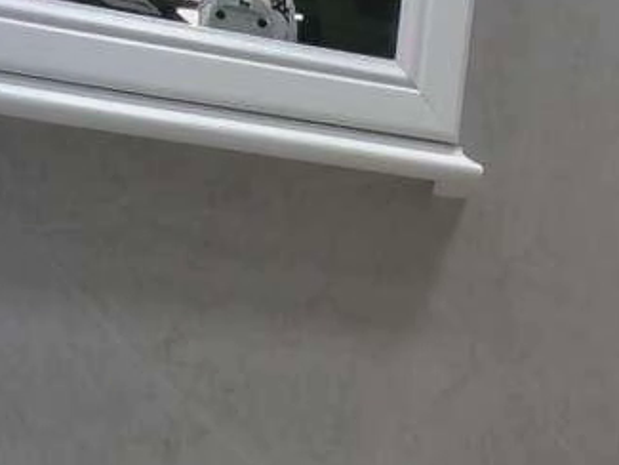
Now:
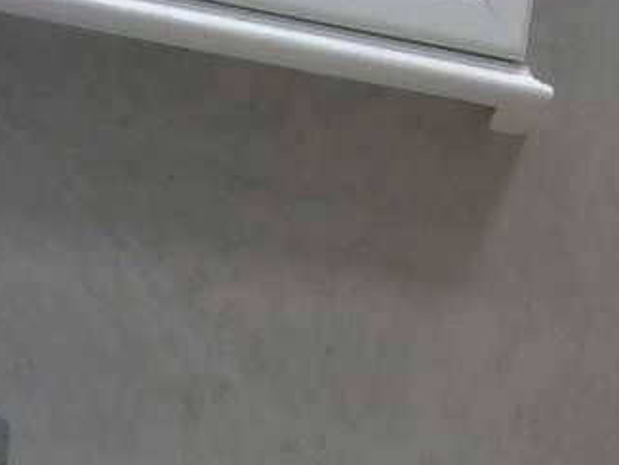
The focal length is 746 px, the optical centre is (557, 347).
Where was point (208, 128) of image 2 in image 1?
[181, 202]
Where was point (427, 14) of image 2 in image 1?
[371, 107]
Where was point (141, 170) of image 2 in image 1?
[122, 241]
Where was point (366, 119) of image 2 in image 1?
[322, 190]
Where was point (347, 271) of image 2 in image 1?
[309, 324]
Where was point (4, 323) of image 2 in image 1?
out of view
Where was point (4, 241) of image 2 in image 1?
out of view
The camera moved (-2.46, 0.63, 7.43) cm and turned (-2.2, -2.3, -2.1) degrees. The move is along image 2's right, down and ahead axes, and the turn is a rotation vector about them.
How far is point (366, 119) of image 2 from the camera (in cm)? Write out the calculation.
In image 1: (322, 190)
Lens distortion: small
With the camera's turn undone = (322, 190) rotated by (2.2, 2.3, 2.1) degrees = (359, 154)
Disparity in y = 154 - 119 = 35 px
Pixels from centre = 154 - 347 = -193 px
Depth = (focal length * move down - pixels from centre * move ahead) / disparity = (746 * 0.63 - (-193) * 7.43) / 35 = (469.98 - (-1433.99)) / 35 = 1903.97 / 35 = 54.4 cm
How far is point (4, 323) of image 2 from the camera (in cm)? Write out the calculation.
In image 1: out of view, so can't triangulate
Depth ~ 51.6 cm
